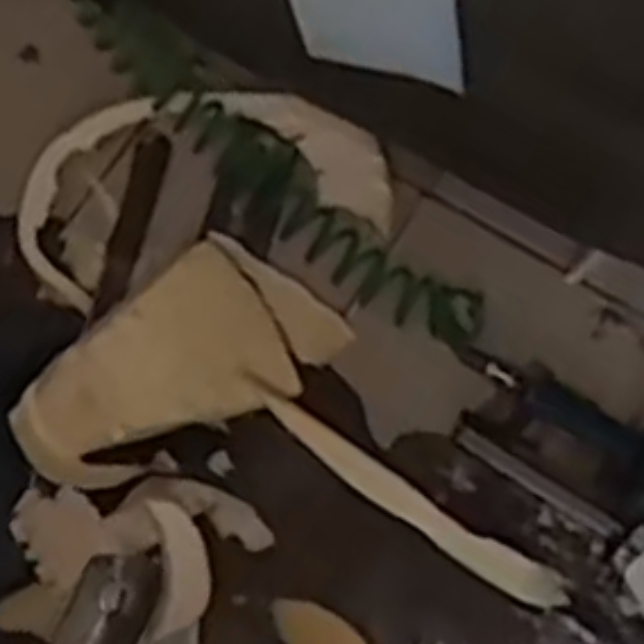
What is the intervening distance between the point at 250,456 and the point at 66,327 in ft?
0.713

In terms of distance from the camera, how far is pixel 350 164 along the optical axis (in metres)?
1.340

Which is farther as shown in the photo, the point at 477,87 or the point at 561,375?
the point at 561,375

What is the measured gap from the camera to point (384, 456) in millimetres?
1281

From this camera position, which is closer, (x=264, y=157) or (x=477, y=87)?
(x=477, y=87)

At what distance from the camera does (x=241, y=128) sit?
1.320 metres

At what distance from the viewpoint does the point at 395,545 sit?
4.102 feet

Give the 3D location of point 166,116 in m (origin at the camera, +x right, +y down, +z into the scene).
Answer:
(-0.158, -0.208, 1.336)

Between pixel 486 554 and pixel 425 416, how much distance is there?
144 millimetres

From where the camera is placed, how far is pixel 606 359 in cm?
135.9

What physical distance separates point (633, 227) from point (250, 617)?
49.6 centimetres

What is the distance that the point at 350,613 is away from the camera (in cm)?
122.5

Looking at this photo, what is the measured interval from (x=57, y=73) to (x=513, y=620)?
28.73 inches

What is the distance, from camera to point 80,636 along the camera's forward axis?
3.845ft

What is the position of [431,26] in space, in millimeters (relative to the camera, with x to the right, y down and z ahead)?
(88, -241, 1097)

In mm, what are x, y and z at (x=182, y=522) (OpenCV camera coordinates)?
(-125, 180, 1172)

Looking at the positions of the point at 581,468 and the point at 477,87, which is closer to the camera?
the point at 477,87

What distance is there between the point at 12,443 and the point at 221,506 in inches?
8.03

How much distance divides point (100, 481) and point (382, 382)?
293 mm

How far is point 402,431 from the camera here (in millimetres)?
1288

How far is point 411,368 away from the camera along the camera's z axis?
4.259ft
